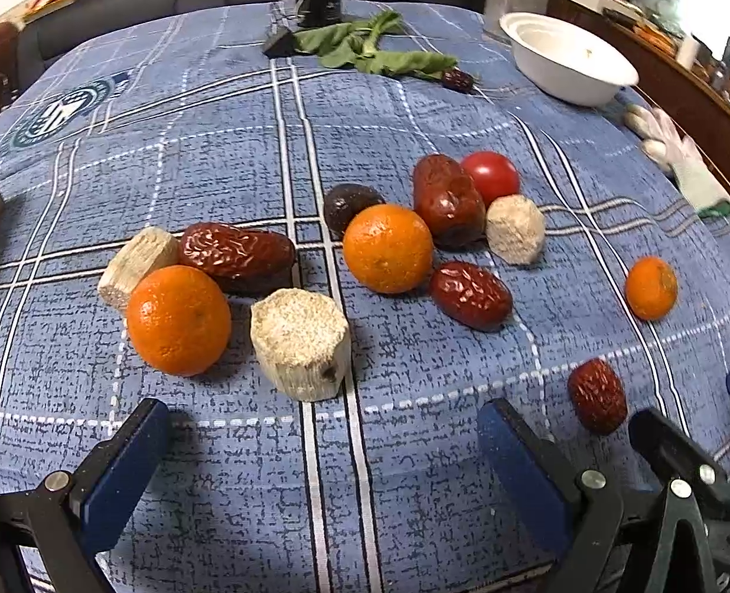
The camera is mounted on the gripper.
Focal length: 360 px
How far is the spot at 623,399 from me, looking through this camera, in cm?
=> ~10.5 centimetres
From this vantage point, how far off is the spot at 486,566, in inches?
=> ~3.4 inches
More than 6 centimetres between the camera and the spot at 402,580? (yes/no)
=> yes
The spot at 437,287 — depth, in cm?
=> ~12.8 centimetres
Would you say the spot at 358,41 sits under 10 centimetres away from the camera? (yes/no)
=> no
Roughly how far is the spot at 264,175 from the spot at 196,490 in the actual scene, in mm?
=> ~146 millimetres
